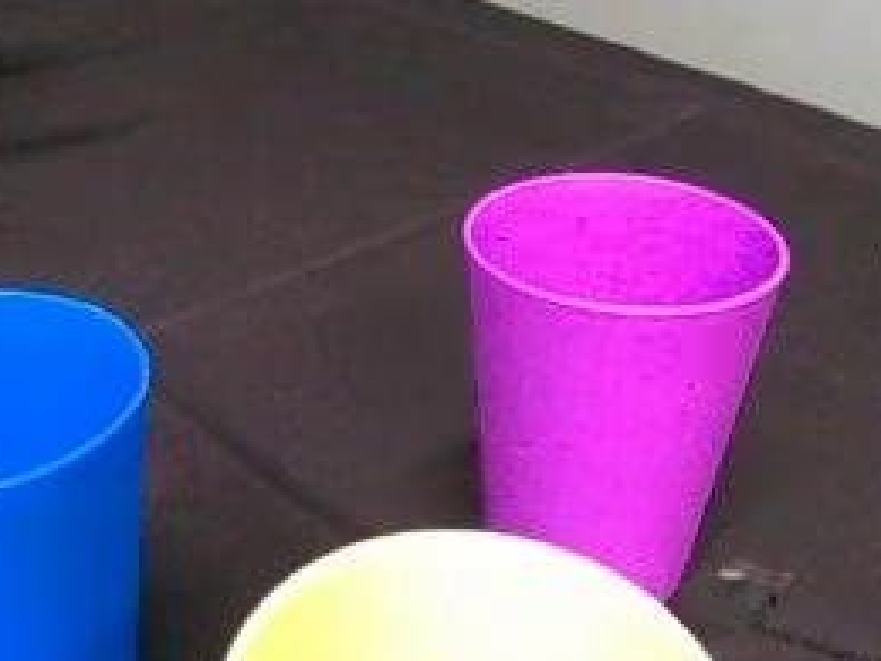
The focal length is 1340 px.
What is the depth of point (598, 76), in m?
0.591
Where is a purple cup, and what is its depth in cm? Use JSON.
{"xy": [621, 276], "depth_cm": 30.4}
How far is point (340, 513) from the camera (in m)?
0.321
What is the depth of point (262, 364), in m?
0.380
